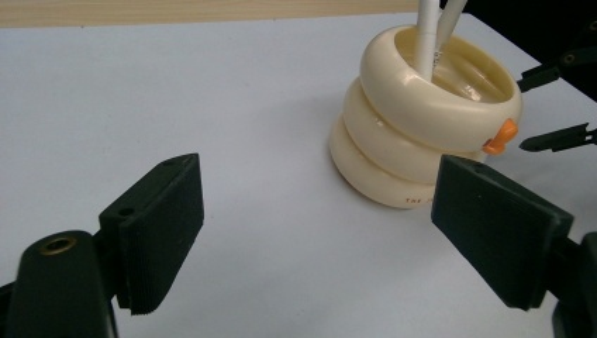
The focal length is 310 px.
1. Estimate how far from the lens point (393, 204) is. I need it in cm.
22.1 centimeters
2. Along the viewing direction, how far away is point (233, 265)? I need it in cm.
18.0 centimeters
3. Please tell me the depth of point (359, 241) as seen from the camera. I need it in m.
0.209 meters
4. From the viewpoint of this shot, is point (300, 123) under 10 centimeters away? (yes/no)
No
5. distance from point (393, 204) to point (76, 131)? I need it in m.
0.230 meters
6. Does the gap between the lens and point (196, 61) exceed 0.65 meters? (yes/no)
No
